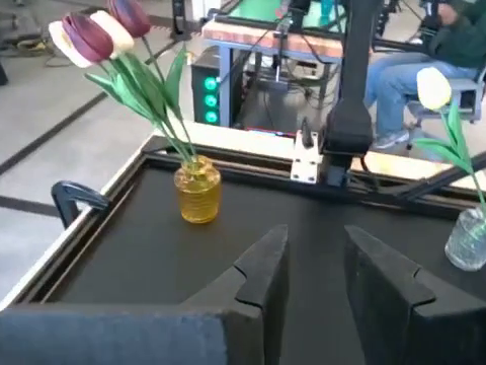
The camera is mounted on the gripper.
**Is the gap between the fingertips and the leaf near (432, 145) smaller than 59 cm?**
yes

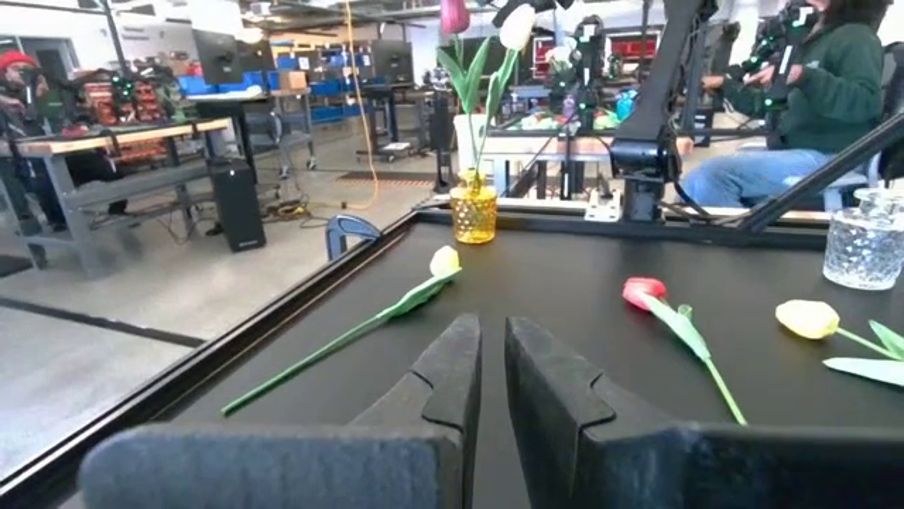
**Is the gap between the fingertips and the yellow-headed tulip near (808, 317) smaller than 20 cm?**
no

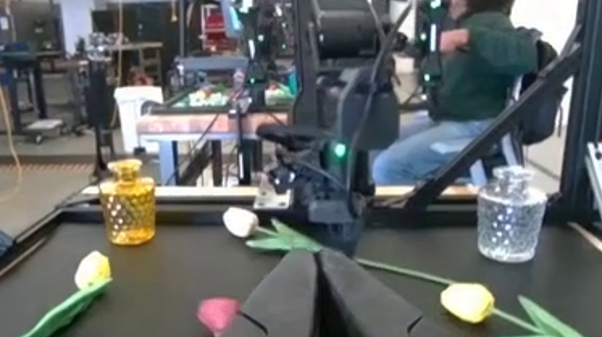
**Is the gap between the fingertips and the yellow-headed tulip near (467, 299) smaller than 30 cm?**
no

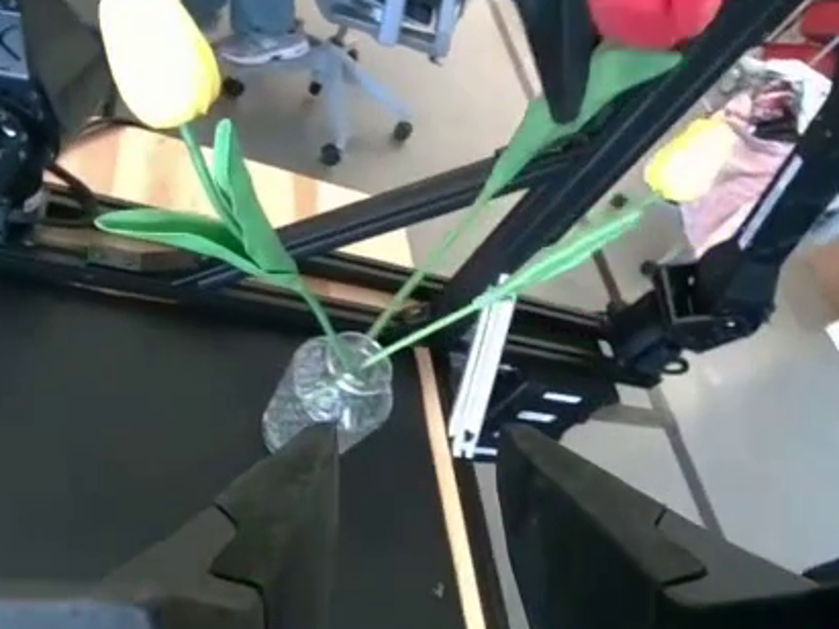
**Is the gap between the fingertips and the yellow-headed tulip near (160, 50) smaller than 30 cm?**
yes

